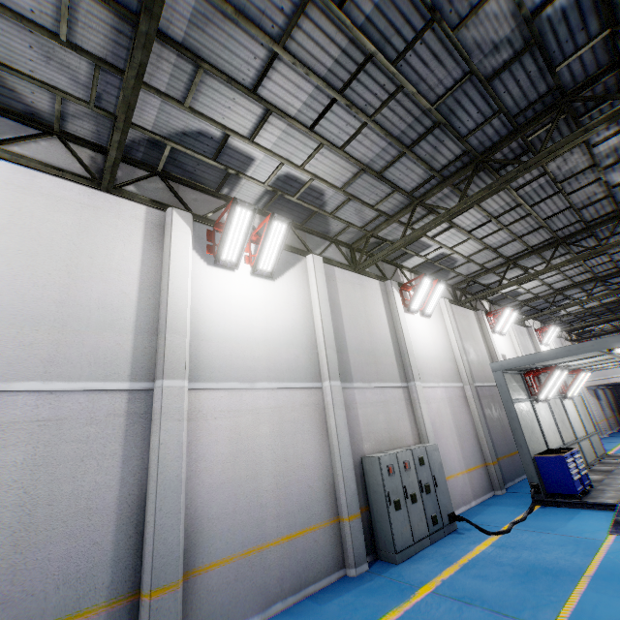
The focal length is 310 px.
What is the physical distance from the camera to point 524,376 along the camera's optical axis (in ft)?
40.5

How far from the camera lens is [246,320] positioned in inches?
293

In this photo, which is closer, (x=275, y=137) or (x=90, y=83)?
(x=90, y=83)

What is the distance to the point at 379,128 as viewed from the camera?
23.0ft

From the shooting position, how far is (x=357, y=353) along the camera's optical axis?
9.57m

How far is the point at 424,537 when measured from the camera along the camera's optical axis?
7.71m

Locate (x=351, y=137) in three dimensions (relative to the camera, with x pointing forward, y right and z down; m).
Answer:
(7.16, 0.95, -3.99)

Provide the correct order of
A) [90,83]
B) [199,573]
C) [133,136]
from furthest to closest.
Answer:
[133,136]
[90,83]
[199,573]

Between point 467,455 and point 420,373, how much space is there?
11.4 ft

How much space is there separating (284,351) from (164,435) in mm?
3319

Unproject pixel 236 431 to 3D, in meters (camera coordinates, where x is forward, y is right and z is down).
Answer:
(6.34, -1.50, 2.49)

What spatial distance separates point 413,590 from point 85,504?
587cm

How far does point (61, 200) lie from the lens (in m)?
5.82

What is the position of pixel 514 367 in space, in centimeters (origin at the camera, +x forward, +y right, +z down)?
(1077, 712, 200)

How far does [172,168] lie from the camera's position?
7438 millimetres

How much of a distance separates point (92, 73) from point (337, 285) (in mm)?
7446

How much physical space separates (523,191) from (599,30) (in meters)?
4.50

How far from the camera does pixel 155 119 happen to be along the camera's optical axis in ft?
20.7

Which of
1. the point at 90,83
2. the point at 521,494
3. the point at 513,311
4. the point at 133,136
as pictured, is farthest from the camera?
the point at 513,311

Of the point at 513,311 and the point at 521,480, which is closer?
the point at 521,480

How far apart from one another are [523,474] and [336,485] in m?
11.2

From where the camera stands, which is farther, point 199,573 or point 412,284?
point 412,284

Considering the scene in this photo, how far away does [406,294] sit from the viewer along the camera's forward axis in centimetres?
1276
